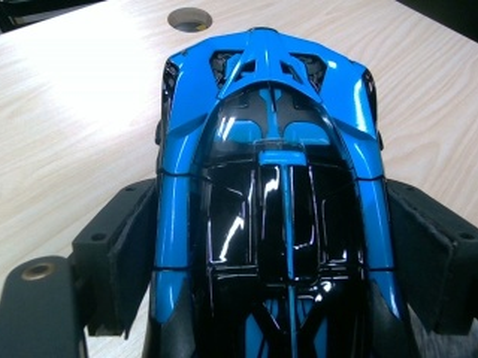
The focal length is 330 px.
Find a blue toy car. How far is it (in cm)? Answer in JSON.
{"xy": [275, 287], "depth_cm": 7.5}
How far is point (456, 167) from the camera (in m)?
0.273
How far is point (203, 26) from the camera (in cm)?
35.2
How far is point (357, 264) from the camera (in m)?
0.077
